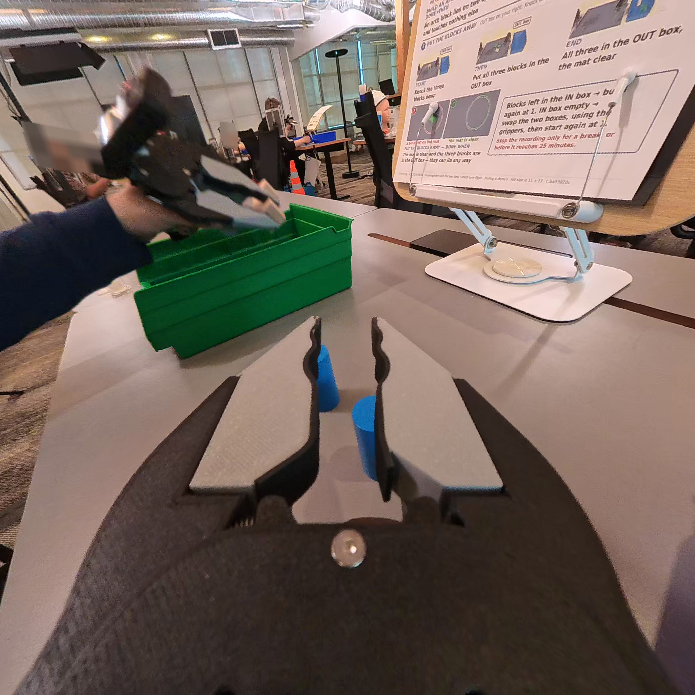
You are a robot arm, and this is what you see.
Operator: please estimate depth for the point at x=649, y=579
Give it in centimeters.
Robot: around 15.3 centimeters
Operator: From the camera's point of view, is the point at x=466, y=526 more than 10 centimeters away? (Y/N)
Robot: N
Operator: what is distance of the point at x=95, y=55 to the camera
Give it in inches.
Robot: around 45.5 inches
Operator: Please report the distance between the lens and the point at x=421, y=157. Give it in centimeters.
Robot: around 37.3 centimeters
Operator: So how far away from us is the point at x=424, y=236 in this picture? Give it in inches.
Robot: around 23.7 inches
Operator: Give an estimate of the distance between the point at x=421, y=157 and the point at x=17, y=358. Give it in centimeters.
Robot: around 296.0 centimeters
